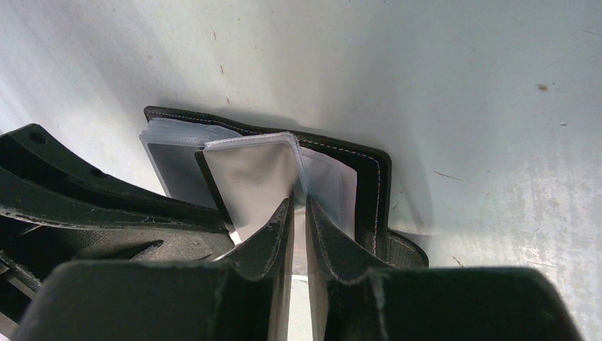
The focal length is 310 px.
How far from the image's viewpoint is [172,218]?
16.5cm

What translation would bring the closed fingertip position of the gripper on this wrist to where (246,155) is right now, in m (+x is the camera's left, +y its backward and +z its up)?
(0.025, 0.005, 0.024)

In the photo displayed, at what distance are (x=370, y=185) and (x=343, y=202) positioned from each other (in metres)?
0.018

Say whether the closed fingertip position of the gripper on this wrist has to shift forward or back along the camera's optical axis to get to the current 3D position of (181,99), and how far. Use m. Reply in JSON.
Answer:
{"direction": "forward", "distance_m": 0.024}

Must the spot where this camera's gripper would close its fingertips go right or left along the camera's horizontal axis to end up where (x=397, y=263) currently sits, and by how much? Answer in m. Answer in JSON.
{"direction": "right", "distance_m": 0.043}

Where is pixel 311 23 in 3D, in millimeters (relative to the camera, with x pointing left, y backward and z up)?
(-3, -105, 51)

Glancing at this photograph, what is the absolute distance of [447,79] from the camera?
90 mm

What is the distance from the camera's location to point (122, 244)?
0.153 metres

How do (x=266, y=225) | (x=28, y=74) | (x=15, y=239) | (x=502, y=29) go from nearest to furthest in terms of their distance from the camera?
(x=502, y=29) < (x=266, y=225) < (x=15, y=239) < (x=28, y=74)

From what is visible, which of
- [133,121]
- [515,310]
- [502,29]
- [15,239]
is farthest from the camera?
[133,121]

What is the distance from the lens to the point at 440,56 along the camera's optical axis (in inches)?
3.47

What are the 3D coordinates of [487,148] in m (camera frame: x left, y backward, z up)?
(-0.057, -0.094, 0.007)

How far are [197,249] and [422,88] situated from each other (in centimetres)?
14.0

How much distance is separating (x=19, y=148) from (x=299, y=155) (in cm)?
13.6

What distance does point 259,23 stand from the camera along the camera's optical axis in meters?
0.117

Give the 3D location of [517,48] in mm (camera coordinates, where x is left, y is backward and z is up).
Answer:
(-55, -77, 31)

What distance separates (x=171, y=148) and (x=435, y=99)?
0.437 ft

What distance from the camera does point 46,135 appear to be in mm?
163

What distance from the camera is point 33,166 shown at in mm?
149

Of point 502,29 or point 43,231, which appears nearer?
point 502,29

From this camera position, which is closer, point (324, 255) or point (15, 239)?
point (324, 255)

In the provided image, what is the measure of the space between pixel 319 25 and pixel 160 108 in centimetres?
12.1

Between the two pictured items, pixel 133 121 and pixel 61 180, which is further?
pixel 133 121

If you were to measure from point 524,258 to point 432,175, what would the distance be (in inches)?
1.67

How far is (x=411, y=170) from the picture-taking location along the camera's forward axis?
113 mm

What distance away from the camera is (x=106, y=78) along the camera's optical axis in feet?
0.695

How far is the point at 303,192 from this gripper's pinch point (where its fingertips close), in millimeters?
10
